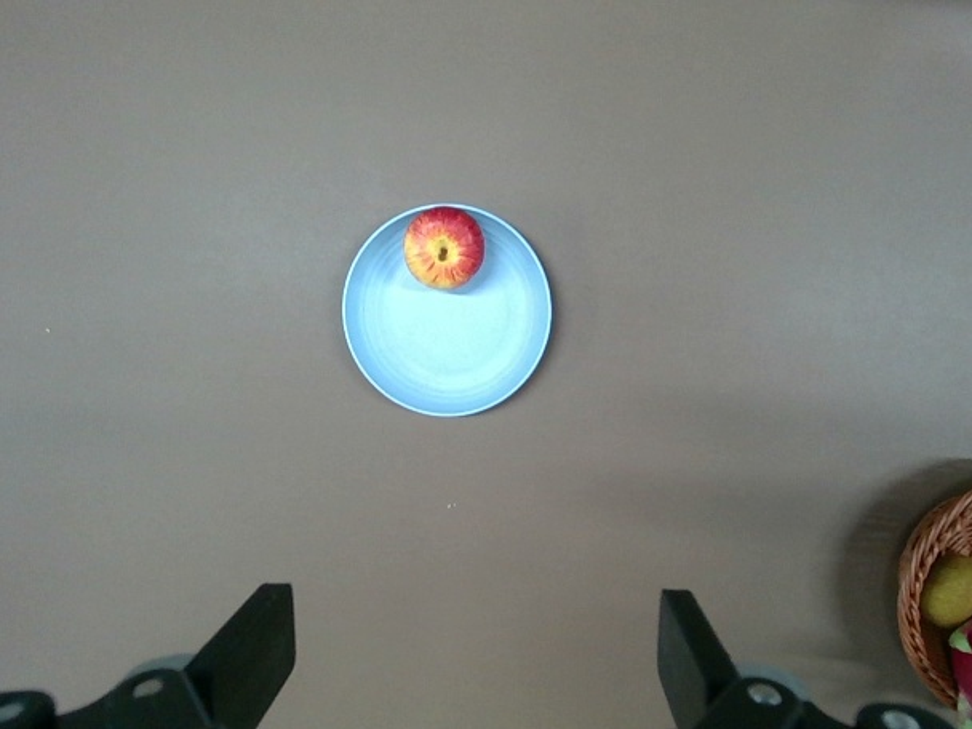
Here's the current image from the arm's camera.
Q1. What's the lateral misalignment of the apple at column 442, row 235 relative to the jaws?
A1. Left: 2.2 in

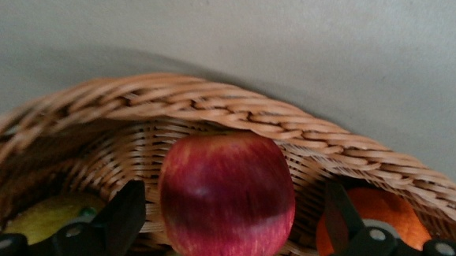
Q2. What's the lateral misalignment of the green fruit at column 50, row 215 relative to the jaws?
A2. Left: 3.7 in

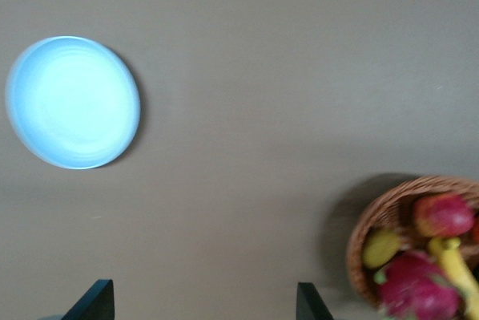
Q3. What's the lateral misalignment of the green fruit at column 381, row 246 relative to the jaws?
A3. Right: 9.8 in

